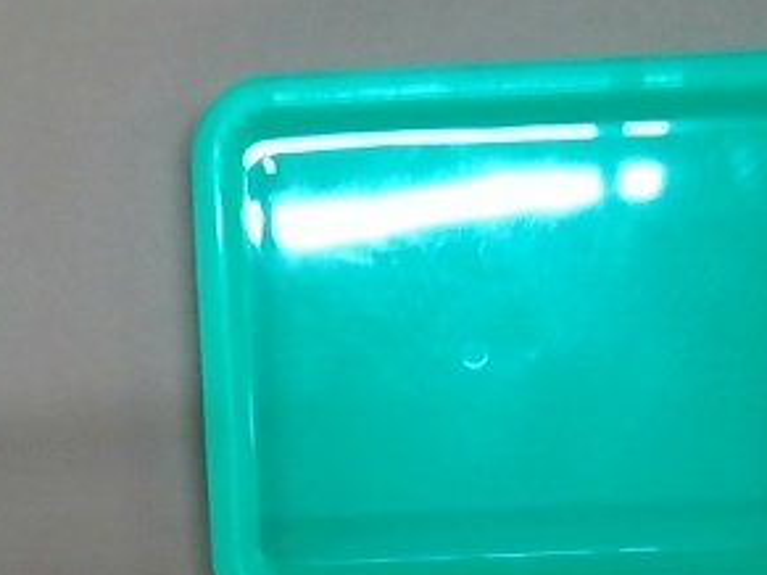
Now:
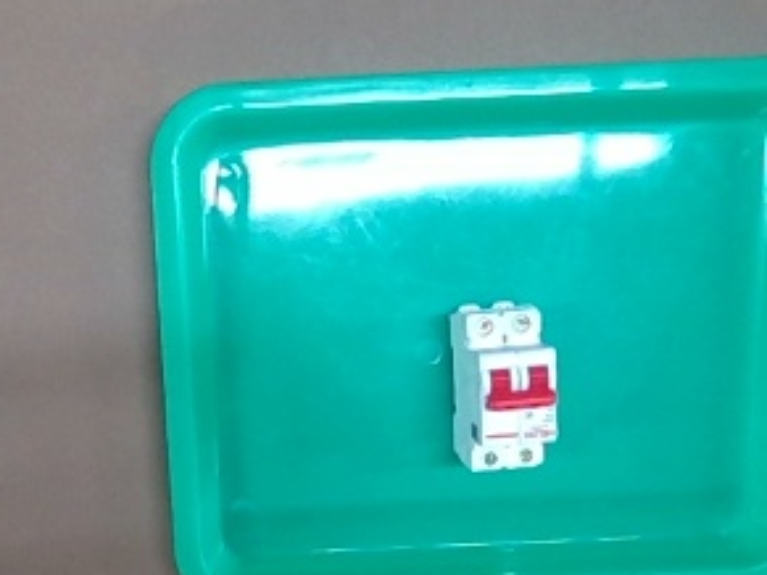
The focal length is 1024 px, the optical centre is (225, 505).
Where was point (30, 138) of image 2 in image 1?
[66, 134]
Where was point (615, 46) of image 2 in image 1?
[666, 38]
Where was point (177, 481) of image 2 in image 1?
[215, 486]
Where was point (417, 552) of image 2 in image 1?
[462, 562]
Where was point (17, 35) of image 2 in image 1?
[54, 29]
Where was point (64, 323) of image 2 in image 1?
[99, 323]
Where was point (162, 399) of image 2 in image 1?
[198, 402]
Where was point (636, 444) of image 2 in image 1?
[689, 450]
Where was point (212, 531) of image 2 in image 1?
[250, 539]
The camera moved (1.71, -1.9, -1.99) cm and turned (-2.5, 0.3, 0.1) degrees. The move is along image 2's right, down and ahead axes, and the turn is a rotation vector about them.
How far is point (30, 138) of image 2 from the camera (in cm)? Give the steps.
Same point in image 1: (66, 134)
Lens distortion: small
With the camera's turn undone = (66, 134) rotated by (2.5, -0.3, -0.1) degrees = (57, 83)
Disparity in y = 83 - 138 = -55 px
Pixels from centre = 83 - 505 = -422 px
Depth = (focal length * move down - pixels from centre * move ahead) / disparity = (1024 * (-1.9) - (-422) * (-1.99)) / (-55) = (-1945.6 - 839.78) / (-55) = -2785.38 / (-55) = 50.6 cm
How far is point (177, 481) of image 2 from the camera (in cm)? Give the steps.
Same point in image 1: (215, 486)
Lens distortion: small
With the camera's turn undone = (215, 486) rotated by (2.5, -0.3, -0.1) degrees = (210, 441)
Disparity in y = 441 - 481 = -40 px
Pixels from centre = 441 - 505 = -64 px
Depth = (focal length * move down - pixels from centre * move ahead) / disparity = (1024 * (-1.9) - (-64) * (-1.99)) / (-40) = (-1945.6 - 127.36) / (-40) = -2072.96 / (-40) = 51.8 cm
